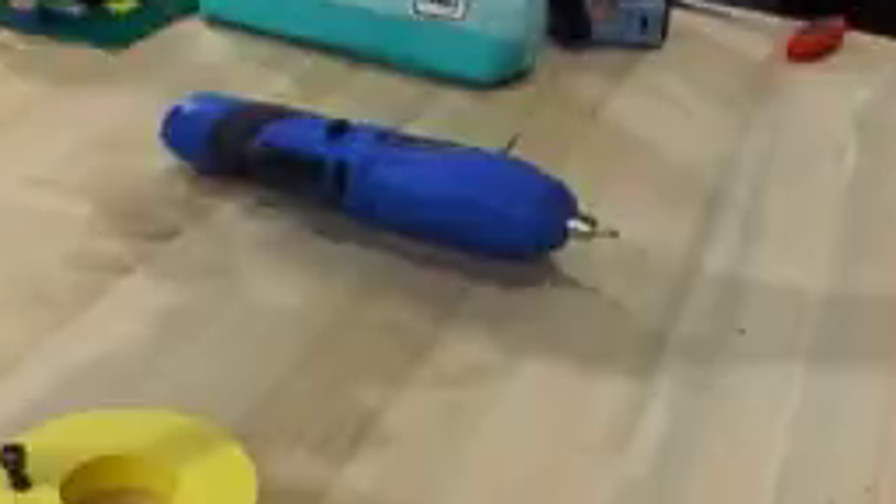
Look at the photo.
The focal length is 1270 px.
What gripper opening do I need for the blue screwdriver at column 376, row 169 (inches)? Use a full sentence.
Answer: Side to side, the width of the blue screwdriver at column 376, row 169 is about 1.8 inches.
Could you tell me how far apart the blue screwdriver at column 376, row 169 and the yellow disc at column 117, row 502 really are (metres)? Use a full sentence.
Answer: distance from the blue screwdriver at column 376, row 169 to the yellow disc at column 117, row 502 is roughly 0.223 metres
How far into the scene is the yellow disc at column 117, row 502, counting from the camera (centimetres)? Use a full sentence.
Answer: The yellow disc at column 117, row 502 has a depth from the camera of 42.5 centimetres.
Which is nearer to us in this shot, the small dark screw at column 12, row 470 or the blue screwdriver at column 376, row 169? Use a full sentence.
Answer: Weighing the small dark screw at column 12, row 470 against the blue screwdriver at column 376, row 169 for camera distance, the nearer is the small dark screw.
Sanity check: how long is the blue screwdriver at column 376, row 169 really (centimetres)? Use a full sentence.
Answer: Judging from the image, the blue screwdriver at column 376, row 169 is about 21.2 centimetres long.
